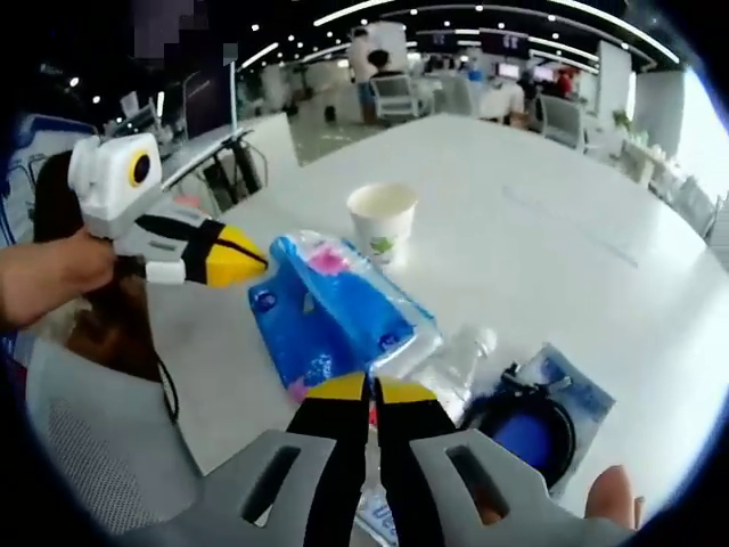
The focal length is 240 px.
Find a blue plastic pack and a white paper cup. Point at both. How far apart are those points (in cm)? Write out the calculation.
Blue plastic pack: at (335, 313), depth ~ 14.4 cm
White paper cup: at (382, 221), depth ~ 22.2 cm
Difference across the image ~ 7.8 cm
Depth difference = 22.2 - 14.4 = 7.8 cm
Straight-line distance = sqrt(difference across the image**2 + depth difference**2) = sqrt(7.8**2 + 7.8**2) = 11.0 cm
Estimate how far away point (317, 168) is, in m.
0.537
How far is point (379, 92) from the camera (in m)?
2.139
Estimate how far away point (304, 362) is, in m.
0.145
